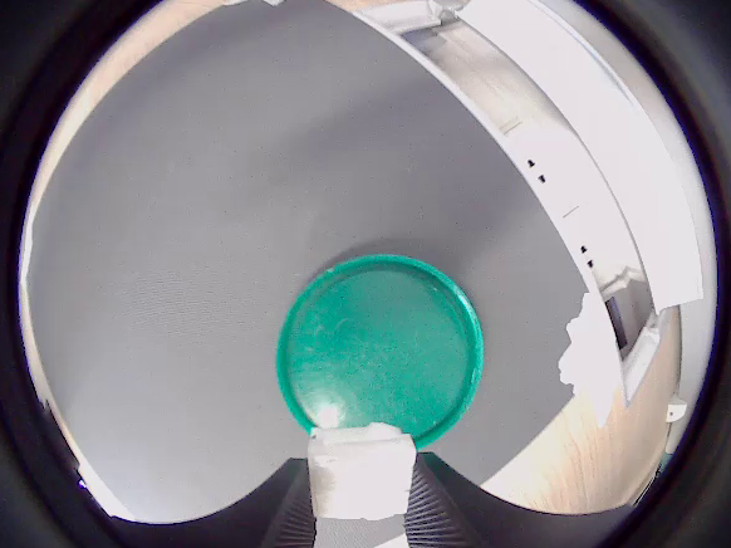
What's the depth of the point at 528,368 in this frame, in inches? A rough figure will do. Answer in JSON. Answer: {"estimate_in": 6}
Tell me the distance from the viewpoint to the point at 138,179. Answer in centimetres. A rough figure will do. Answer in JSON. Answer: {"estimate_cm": 14}
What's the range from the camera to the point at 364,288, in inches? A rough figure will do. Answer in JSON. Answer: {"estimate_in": 6}
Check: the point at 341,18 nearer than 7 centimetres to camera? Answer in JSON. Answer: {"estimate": false}
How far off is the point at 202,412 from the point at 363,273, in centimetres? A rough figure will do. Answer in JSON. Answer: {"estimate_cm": 10}
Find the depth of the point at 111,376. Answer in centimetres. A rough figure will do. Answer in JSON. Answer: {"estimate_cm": 13}
